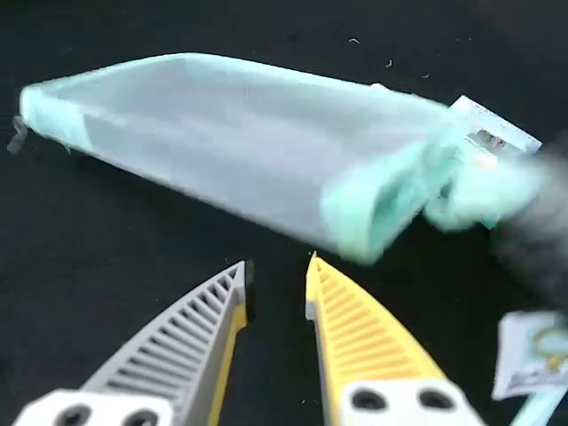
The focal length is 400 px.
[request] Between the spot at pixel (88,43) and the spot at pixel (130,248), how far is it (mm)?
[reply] ~182 millimetres
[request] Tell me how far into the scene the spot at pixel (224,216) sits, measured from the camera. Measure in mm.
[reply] ~234 millimetres
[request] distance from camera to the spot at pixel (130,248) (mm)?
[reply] ~221 millimetres
